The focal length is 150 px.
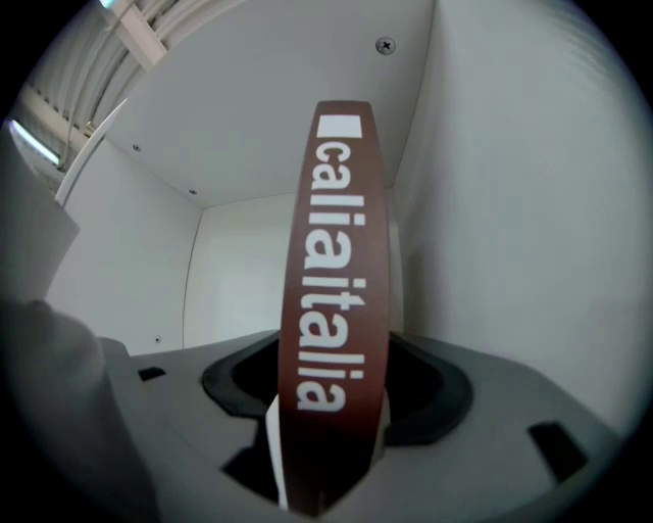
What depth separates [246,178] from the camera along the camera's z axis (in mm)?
201

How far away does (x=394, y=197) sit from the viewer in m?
0.205

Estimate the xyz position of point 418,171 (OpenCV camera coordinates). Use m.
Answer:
(0.090, -0.089, 0.132)

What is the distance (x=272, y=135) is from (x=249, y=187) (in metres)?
0.109

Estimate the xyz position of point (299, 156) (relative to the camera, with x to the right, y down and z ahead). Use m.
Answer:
(-0.038, -0.126, 0.169)

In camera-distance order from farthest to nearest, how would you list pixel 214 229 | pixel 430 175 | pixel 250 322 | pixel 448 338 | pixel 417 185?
pixel 214 229
pixel 250 322
pixel 417 185
pixel 430 175
pixel 448 338

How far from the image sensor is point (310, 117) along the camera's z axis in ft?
0.394

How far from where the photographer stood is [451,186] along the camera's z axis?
8.7 cm

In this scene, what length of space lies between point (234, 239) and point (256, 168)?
0.396 ft

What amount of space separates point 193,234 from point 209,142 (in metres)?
0.194

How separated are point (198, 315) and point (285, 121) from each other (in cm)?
32.0

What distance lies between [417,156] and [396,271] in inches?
5.25

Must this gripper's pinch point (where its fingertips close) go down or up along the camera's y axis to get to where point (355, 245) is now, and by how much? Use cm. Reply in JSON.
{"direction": "up", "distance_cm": 5.8}

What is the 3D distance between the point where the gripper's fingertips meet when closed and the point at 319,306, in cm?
6.6

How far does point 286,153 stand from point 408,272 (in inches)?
8.16

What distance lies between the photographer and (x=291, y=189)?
0.228 metres

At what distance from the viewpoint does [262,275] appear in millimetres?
213

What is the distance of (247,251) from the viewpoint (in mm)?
224

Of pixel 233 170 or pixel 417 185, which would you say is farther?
pixel 233 170

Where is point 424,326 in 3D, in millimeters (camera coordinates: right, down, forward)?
(93, 66, 131)

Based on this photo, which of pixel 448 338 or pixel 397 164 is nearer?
pixel 448 338

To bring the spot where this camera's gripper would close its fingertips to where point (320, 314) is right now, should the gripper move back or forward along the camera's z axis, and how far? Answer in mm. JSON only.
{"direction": "back", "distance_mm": 56}

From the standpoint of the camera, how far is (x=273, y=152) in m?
0.161

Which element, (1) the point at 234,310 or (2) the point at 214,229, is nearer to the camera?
(1) the point at 234,310

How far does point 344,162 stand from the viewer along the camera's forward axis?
0.214 ft

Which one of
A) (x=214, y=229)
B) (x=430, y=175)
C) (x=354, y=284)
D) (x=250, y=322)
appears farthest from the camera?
(x=214, y=229)

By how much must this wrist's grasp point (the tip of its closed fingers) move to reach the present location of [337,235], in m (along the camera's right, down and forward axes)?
(0.010, -0.062, -0.049)
